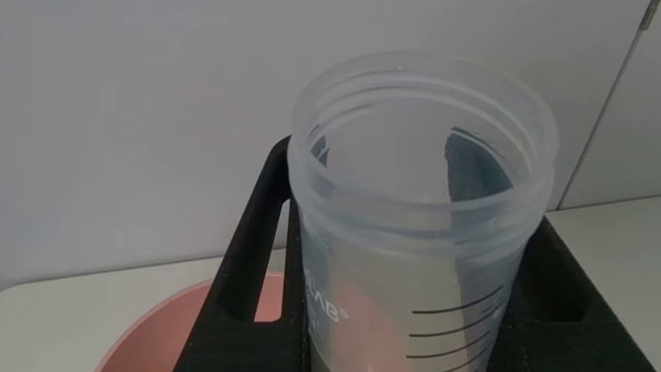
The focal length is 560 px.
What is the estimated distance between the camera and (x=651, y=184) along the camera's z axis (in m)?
0.410

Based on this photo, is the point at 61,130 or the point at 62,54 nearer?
the point at 62,54

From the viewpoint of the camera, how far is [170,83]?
0.875 feet

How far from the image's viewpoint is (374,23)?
262mm

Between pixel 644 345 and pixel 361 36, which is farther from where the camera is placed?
pixel 644 345

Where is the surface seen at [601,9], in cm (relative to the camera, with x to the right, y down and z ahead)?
(13.8, -9.0, 28.0)

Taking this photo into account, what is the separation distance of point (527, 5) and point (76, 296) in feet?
1.046

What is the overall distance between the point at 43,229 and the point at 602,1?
332mm

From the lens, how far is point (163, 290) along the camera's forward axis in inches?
14.43

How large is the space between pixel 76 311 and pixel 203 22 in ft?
0.709

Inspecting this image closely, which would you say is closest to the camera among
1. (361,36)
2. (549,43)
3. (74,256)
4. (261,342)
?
(261,342)

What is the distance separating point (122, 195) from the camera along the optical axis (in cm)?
32.0

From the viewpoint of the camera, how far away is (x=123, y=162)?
30.1cm

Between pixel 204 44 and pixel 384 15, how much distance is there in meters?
0.084

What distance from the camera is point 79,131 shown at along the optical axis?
0.918 ft

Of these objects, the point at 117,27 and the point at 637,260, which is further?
the point at 637,260

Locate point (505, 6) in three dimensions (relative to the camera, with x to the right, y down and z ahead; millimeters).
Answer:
(85, -87, 267)

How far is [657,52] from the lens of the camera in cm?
30.9

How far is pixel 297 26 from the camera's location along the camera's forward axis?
0.256 m

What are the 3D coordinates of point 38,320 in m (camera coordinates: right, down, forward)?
(-0.183, 0.084, 0.354)

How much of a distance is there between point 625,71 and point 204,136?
0.240m

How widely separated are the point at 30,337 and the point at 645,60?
0.400 m

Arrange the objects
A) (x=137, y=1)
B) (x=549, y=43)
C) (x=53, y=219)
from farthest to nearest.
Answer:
(x=53, y=219) > (x=549, y=43) > (x=137, y=1)
